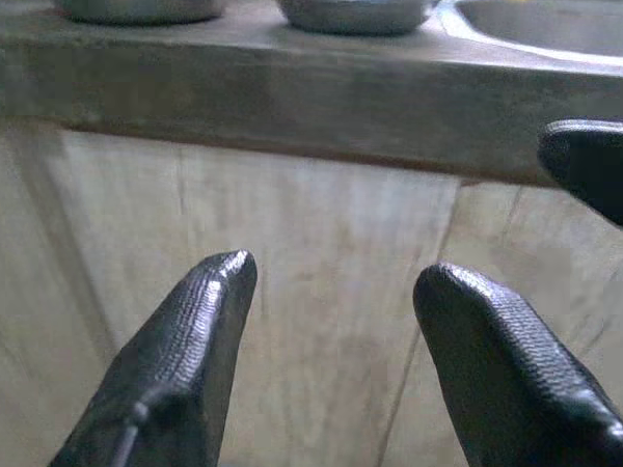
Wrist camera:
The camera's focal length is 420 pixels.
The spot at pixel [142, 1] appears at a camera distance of 375 millimeters.
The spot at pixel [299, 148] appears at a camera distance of 414 millimeters.
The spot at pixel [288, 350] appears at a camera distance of 635 millimeters.
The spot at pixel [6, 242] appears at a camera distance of 405 millimeters.
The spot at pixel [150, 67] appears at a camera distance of 370 millimeters.
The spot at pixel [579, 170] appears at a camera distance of 133 millimeters.
